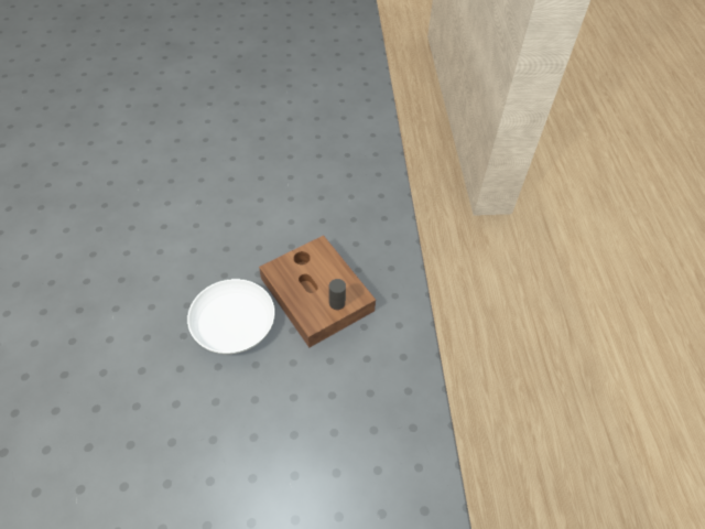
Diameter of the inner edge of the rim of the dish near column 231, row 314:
3 inches
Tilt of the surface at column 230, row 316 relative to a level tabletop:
0 degrees
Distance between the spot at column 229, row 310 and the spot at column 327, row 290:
4 inches
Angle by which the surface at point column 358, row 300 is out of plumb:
89 degrees
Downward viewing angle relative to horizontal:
53 degrees
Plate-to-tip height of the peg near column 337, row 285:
1 inch
